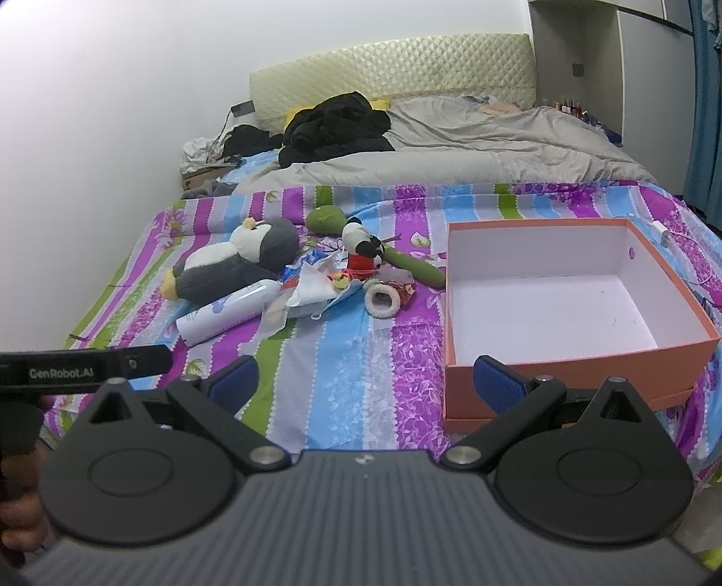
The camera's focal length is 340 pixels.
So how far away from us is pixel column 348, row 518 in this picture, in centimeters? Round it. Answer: I'd say 4 centimeters.
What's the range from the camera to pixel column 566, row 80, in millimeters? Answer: 1642 millimeters from the camera.
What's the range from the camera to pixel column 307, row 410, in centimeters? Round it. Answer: About 42 centimeters from the camera.
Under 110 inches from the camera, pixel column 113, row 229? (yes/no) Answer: yes
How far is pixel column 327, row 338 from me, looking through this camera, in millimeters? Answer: Somewhere near 532 millimeters.
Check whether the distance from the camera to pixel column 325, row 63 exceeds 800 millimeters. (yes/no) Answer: yes
